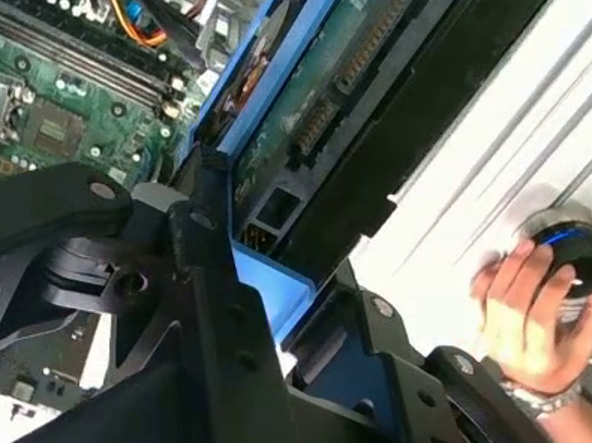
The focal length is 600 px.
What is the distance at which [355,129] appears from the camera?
12.7cm

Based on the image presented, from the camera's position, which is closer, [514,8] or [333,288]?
[514,8]

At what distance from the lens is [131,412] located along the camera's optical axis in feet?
0.243

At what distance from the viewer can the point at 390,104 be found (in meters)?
0.124

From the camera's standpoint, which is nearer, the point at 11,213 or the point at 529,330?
the point at 11,213

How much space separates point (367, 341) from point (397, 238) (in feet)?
1.380

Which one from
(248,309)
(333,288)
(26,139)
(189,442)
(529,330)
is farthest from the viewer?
(529,330)

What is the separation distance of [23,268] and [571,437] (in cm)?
66.2

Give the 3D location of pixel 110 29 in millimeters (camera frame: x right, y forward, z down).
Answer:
(-128, 398, -132)

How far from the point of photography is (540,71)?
465 millimetres

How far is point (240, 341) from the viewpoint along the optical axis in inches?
3.38

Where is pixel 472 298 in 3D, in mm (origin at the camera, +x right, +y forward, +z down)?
(156, 551, 69)

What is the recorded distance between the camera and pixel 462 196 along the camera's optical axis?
0.515 m

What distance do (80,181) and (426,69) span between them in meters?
0.071

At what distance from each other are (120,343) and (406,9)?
85 mm

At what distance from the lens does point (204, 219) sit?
0.122 m

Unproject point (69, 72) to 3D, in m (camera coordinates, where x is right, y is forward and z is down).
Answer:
(-0.163, 0.415, -0.108)

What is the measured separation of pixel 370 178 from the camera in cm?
13.1

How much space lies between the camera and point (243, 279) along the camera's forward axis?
13.1 cm

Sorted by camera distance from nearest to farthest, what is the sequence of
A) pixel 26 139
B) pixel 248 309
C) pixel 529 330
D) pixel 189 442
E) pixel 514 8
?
pixel 189 442, pixel 248 309, pixel 514 8, pixel 26 139, pixel 529 330

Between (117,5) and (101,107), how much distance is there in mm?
97
